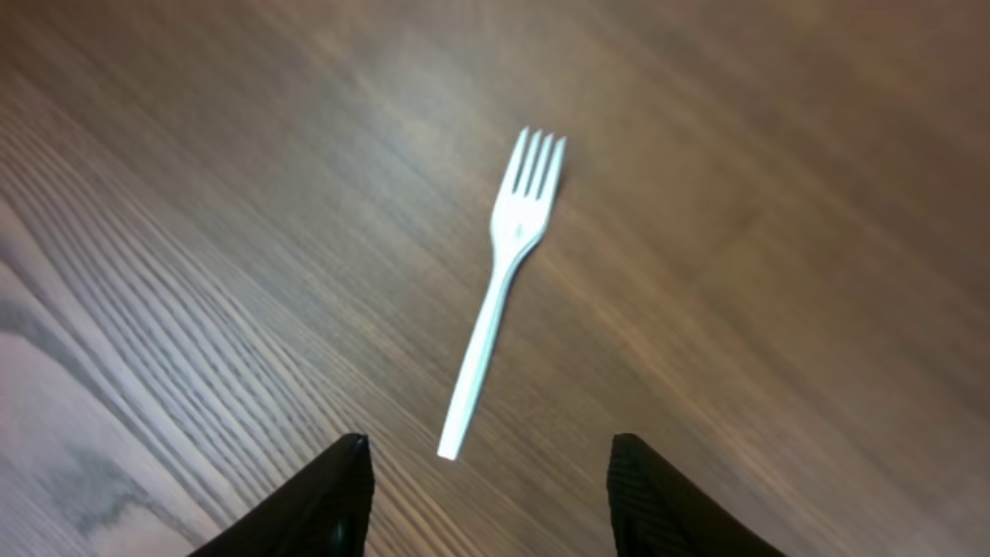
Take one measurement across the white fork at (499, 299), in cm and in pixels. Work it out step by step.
Physical span ≈ 15.4 cm
Edge pixels: (468, 425), (541, 135)
Span in pixels = √((541 − 468)² + (425 − 135)²) = 299 px
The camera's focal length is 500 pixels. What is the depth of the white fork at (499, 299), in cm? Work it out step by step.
Distance from the camera = focal length × physical span ÷ span in pixels = 500 × 15.4 ÷ 299 = 25.8 cm
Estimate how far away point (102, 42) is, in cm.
27.3
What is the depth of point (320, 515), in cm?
6.9
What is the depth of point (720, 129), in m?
0.257
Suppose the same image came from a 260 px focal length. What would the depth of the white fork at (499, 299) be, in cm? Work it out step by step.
Distance from the camera = focal length × physical span ÷ span in pixels = 260 × 15.4 ÷ 299 = 13.4 cm
